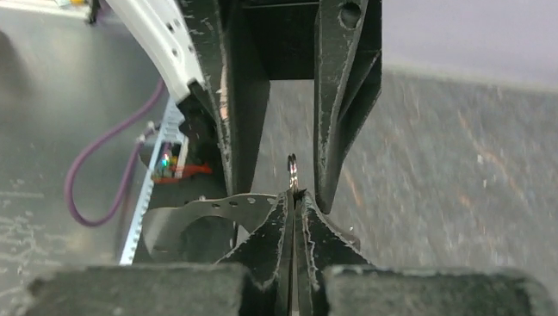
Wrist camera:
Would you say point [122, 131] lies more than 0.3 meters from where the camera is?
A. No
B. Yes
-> B
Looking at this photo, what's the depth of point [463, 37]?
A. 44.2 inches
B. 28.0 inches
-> B
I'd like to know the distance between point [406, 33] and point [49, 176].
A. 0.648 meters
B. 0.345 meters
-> A
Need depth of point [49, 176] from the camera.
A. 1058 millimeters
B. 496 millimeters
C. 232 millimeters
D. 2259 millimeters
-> B
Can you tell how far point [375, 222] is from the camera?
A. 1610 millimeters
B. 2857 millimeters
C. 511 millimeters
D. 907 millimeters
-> C
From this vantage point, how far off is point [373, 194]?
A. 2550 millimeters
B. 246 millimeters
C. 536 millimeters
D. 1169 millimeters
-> C
